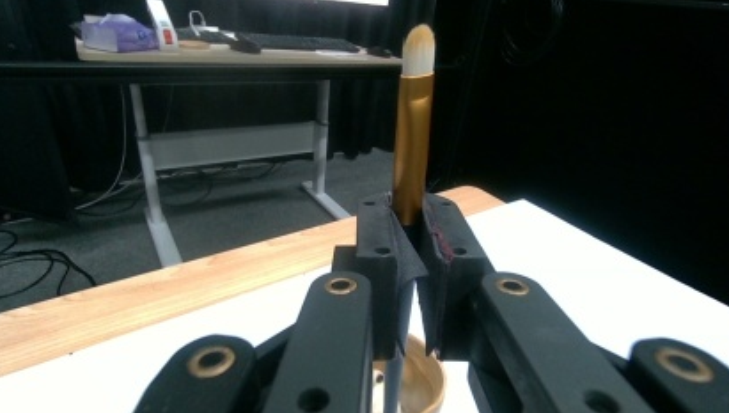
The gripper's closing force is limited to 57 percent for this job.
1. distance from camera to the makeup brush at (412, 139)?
0.09 meters
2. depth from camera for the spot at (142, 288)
0.39 meters
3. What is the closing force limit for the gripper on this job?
57 percent
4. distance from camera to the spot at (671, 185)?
0.99 meters
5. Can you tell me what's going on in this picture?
A black two-jawed gripper holds a brush with pale bristles upright above a white-topped surface with a wooden edge, with a desk and dark curtains in the background.
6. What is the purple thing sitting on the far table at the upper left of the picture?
It looks like a purple tissue box.
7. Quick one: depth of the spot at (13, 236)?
1.49 meters
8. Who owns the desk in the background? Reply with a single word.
Unknown
